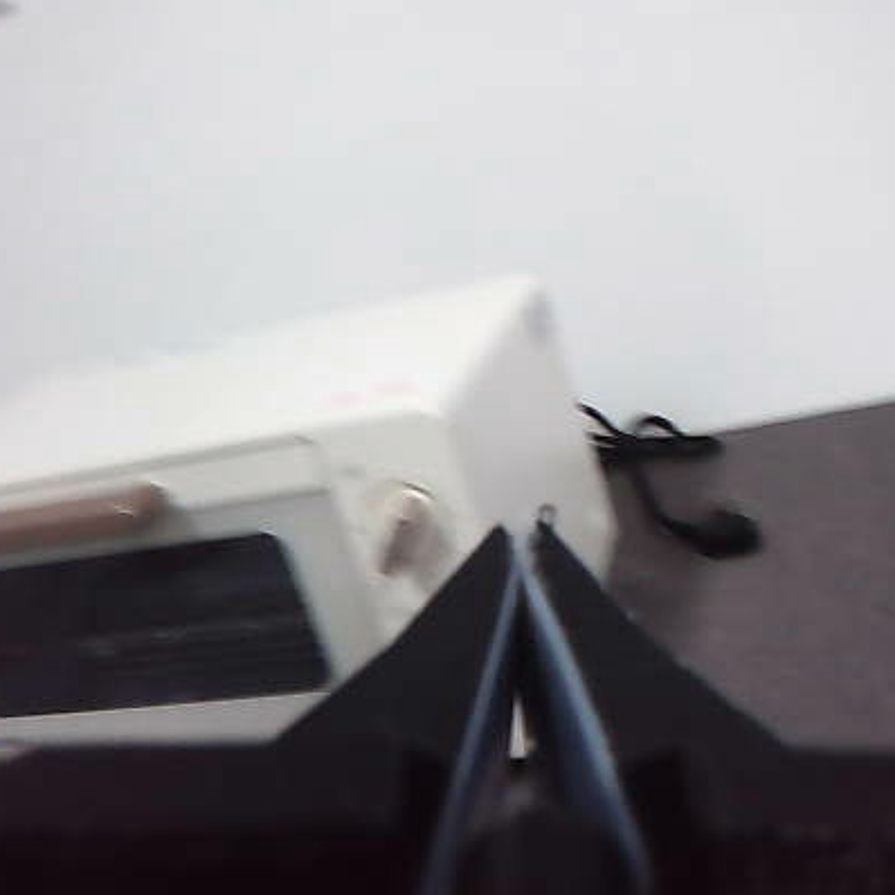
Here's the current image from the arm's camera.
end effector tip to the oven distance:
0.385m
